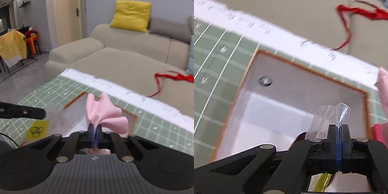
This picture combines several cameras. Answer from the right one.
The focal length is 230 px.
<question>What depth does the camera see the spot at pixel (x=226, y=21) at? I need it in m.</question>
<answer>0.528 metres</answer>
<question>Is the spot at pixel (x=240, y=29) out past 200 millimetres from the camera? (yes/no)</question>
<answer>Yes</answer>
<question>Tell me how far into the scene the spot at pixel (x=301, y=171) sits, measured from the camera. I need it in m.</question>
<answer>0.078 metres</answer>
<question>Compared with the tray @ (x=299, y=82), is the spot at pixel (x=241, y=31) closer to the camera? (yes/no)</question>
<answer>No</answer>
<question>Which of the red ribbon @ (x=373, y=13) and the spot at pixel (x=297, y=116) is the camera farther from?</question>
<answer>The red ribbon @ (x=373, y=13)</answer>
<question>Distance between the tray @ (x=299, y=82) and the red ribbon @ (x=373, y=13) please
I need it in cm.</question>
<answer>60.3 centimetres</answer>
